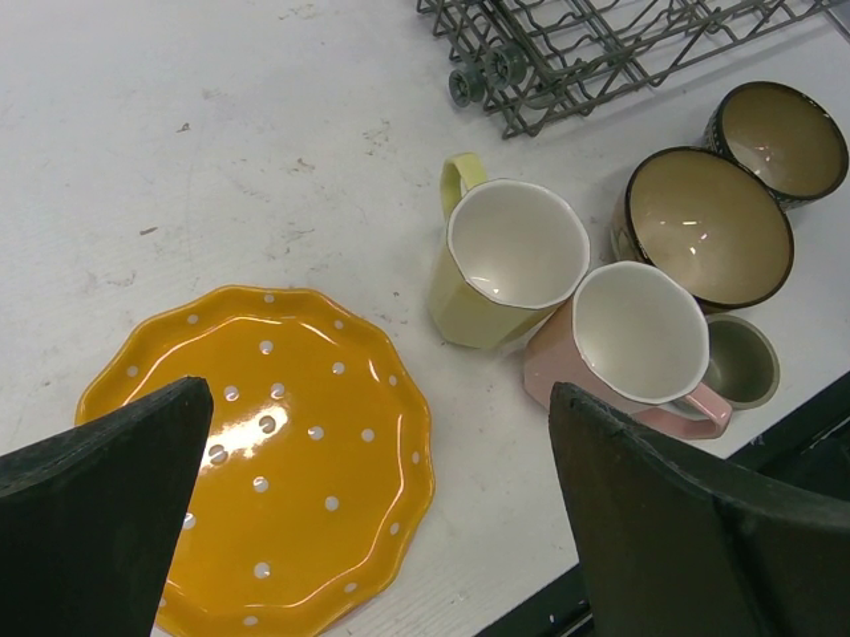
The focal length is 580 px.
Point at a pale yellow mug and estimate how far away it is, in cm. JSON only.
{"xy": [511, 264], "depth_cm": 35.0}
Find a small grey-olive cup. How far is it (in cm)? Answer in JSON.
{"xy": [743, 372], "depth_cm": 41.2}
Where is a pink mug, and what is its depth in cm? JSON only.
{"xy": [622, 344], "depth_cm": 35.0}
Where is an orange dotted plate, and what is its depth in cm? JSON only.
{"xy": [312, 490], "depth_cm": 32.6}
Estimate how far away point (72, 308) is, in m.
0.387
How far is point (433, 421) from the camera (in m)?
0.398
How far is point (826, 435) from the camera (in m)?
0.441
